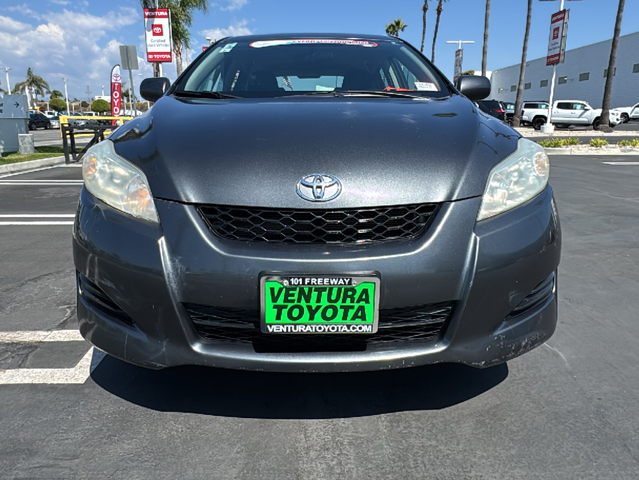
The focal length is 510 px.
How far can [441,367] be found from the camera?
2.21m

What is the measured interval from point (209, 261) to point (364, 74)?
1.70 meters

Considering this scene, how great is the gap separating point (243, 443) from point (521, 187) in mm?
1280

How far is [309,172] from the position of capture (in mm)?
1585

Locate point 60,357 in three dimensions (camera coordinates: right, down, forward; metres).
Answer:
(-1.17, 0.53, 2.26)

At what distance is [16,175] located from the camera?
30.3ft

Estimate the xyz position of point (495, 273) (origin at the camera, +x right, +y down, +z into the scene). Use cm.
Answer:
(55, 10, 158)

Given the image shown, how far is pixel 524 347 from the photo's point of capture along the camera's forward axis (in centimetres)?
172

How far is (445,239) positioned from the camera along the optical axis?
5.07 feet

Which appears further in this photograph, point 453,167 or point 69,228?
point 69,228

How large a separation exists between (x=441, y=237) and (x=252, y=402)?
37.2 inches

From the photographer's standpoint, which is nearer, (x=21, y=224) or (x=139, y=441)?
(x=139, y=441)

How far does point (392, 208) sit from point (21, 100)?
16121mm

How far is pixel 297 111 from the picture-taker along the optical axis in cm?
195

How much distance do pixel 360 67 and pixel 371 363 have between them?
185 cm

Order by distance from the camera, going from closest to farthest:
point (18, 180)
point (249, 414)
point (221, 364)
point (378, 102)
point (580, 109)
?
point (221, 364) → point (249, 414) → point (378, 102) → point (18, 180) → point (580, 109)

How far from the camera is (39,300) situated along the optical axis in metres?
2.94

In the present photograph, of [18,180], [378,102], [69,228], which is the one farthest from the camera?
[18,180]

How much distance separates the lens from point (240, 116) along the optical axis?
6.24 feet

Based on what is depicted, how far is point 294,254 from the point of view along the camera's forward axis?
1.49m

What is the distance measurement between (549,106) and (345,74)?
2621 cm

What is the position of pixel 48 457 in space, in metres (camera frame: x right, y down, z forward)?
(-0.87, 0.70, 1.61)
